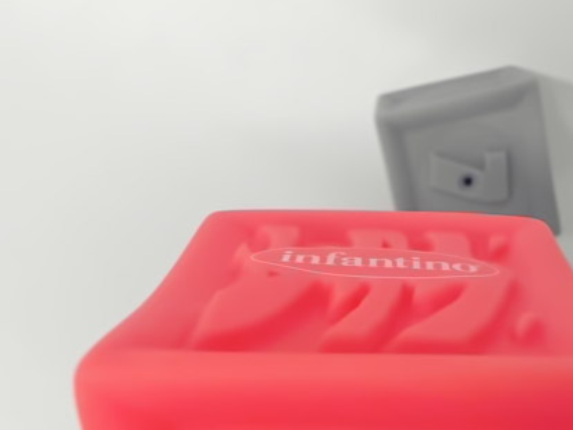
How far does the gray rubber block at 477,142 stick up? About 52 mm
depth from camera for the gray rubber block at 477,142 About 234 mm
